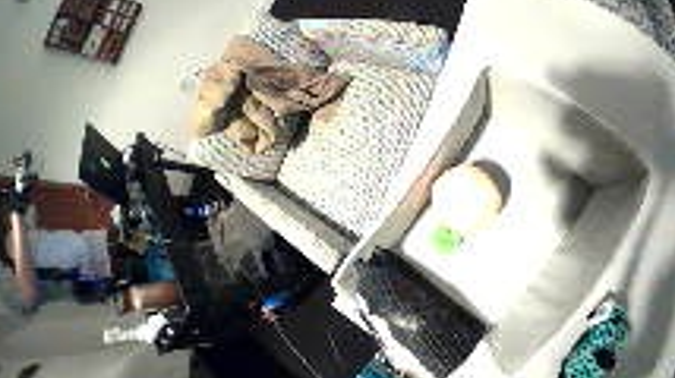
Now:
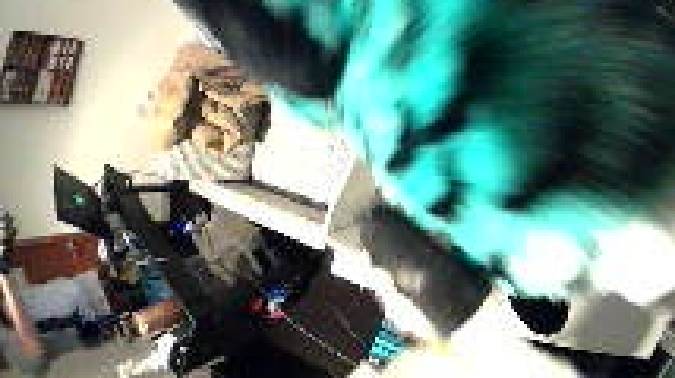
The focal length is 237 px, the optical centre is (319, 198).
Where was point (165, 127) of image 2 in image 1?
[204, 114]
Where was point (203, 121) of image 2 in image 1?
[242, 117]
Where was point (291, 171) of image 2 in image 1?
[316, 187]
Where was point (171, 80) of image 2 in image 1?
[220, 70]
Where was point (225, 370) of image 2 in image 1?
[204, 356]
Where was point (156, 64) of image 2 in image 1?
[209, 46]
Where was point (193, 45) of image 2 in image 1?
[248, 39]
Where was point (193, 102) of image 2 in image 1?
[236, 96]
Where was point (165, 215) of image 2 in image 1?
[185, 191]
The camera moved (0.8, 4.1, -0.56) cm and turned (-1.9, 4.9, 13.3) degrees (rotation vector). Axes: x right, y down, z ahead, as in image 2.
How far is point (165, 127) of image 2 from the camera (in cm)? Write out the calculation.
Match in image 1: (204, 114)
Lens distortion: too large to triangulate
Depth ≈ 67.0 cm
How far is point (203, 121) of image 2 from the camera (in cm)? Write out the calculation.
Match in image 1: (242, 117)
Lens distortion: too large to triangulate
Depth ≈ 78.3 cm
